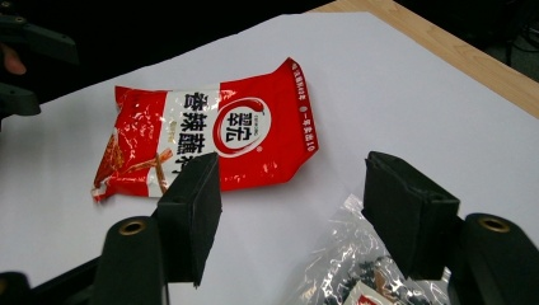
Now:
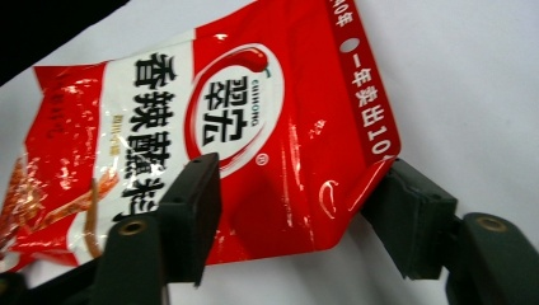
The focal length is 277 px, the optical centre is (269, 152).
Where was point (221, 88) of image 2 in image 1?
[237, 116]
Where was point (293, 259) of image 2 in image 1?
[267, 196]
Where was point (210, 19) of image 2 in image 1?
[229, 79]
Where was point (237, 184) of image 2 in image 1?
[247, 158]
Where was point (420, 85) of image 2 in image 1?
[331, 130]
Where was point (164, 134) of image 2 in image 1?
[201, 134]
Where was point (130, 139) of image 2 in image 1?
[180, 134]
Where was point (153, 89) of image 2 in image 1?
[194, 111]
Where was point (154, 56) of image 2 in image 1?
[196, 93]
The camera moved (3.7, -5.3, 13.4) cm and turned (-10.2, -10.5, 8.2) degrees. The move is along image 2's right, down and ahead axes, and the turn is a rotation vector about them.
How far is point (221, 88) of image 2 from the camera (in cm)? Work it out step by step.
In image 1: (237, 116)
Lens distortion: small
Corrected for the turn = (237, 116) rotated by (10.2, 10.5, -8.2) degrees = (279, 66)
Disparity in x = 279 - 221 = 58 px
Pixels from centre = 279 - 269 = 10 px
Depth = (focal length · move right - pixels from centre · move ahead) / disparity = (277 · 3.7 - 10 · 13.4) / 58 = (1024.9 - 134) / 58 = 890.9 / 58 = 15.4 cm
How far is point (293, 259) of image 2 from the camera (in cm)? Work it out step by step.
In image 1: (267, 196)
Lens distortion: small
Corrected for the turn = (267, 196) rotated by (10.2, 10.5, -8.2) degrees = (321, 143)
Disparity in y = 143 - 259 = -116 px
Pixels from centre = 143 - 152 = -9 px
Depth = (focal length · move down - pixels from centre · move ahead) / disparity = (277 · (-5.3) - (-9) · 13.4) / (-116) = (-1468.1 - (-120.6)) / (-116) = -1347.5 / (-116) = 11.6 cm
